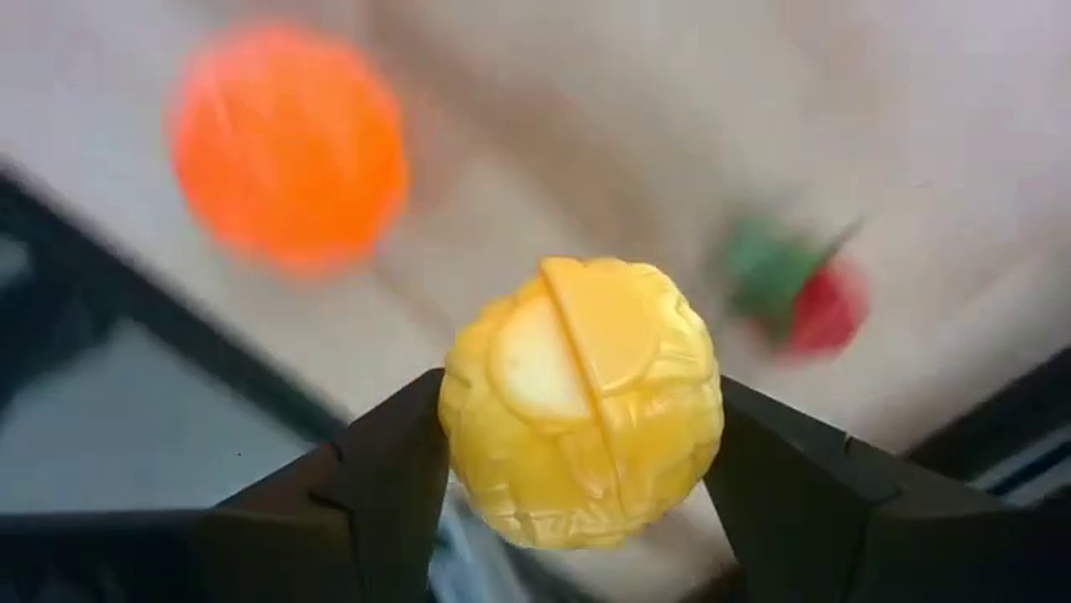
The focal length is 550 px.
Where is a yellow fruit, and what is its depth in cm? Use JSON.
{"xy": [583, 402], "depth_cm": 7.8}
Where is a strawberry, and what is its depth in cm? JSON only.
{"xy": [810, 293], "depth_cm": 14.0}
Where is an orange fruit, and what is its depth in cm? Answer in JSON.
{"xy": [288, 143], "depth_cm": 11.8}
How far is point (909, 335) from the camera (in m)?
0.17
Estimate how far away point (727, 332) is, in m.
0.17
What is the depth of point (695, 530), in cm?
20.2
